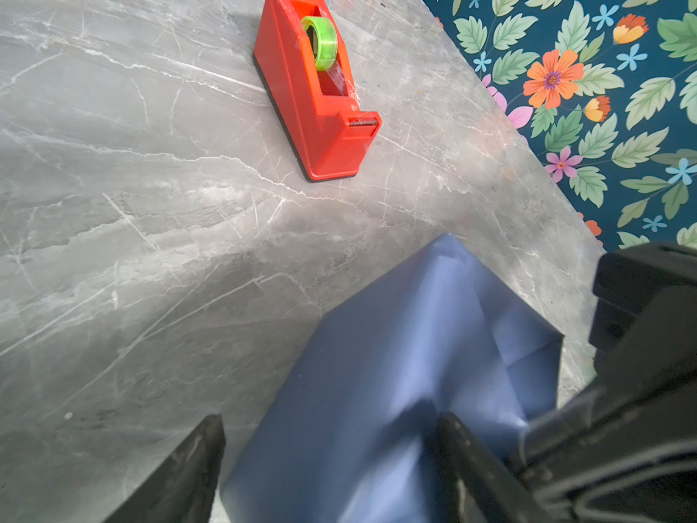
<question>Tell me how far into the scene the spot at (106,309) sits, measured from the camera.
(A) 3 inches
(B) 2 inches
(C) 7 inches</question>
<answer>C</answer>
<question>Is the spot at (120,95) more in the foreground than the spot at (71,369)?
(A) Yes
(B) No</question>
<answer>B</answer>
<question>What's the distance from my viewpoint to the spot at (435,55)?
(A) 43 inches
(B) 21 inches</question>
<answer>B</answer>
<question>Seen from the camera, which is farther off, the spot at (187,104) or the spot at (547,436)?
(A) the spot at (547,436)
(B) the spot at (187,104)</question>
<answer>B</answer>
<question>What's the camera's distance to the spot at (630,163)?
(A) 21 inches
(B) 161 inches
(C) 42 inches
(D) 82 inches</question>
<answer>A</answer>
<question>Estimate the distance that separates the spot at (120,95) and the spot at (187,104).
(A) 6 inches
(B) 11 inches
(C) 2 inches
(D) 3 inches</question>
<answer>C</answer>
